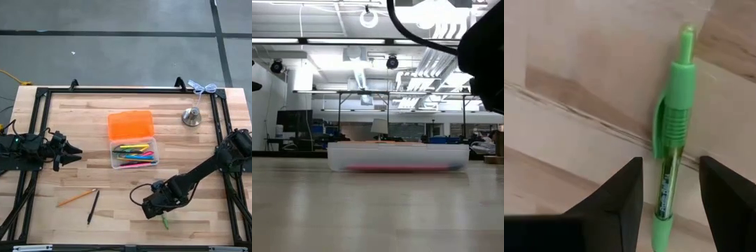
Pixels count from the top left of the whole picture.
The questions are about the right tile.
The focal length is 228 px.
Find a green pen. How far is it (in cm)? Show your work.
Position in the image: (670, 146)
Edge pixels: (652, 135), (685, 140)
Apparent size = √((685 - 652)² + (140 - 135)²) = 33 px
Physical size ≈ 1.4 cm
Distance = focal length · physical size / apparent size = 228 · 1.4 / 33 = 9.7 cm
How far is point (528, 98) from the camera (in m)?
0.10
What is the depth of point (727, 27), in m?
0.07
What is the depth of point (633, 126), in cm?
10.2
